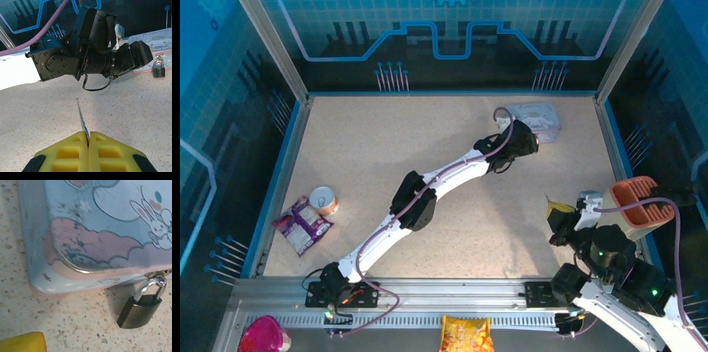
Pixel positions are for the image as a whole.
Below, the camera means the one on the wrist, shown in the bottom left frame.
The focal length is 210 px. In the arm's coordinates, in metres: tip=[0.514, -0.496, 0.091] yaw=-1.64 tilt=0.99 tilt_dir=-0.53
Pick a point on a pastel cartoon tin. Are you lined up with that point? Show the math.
Pastel cartoon tin: at (121, 211)
Spot straight below the gripper: (65, 344)
Gap right in the picture ≈ -0.004 m
Gap up in the picture ≈ 0.066 m
Picture right, in the arm's axes = (cos(yaw), sin(yaw)) = (cos(-1.64), sin(-1.64)) = (-0.069, -0.998)
Picture up, in the arm's axes = (-sin(yaw), cos(yaw)) = (0.998, -0.069)
Move = gap right · picture right + gap up · picture up = -0.004 · (-0.069, -0.998) + 0.066 · (0.998, -0.069) = (0.066, -0.001) m
Goal = tip + move = (0.514, -0.496) + (0.066, -0.001) = (0.580, -0.497) m
Distance to move = √(0.066² + (-0.001)²) = 0.066 m
Lined up (within 0.02 m)? 0.066 ≥ 0.02, so no
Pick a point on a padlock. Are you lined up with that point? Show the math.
Padlock: at (140, 305)
Spot straight below the gripper: (65, 344)
Gap right in the picture ≈ 0.046 m
Gap up in the picture ≈ 0.028 m
Picture right, in the arm's axes = (cos(yaw), sin(yaw)) = (cos(-1.64), sin(-1.64)) = (-0.069, -0.998)
Picture up, in the arm's axes = (-sin(yaw), cos(yaw)) = (0.998, -0.069)
Move = gap right · picture right + gap up · picture up = 0.046 · (-0.069, -0.998) + 0.028 · (0.998, -0.069) = (0.025, -0.048) m
Goal = tip + move = (0.514, -0.496) + (0.025, -0.048) = (0.539, -0.544) m
Distance to move = √(0.025² + (-0.048)²) = 0.054 m
Lined up (within 0.02 m)? 0.054 ≥ 0.02, so no
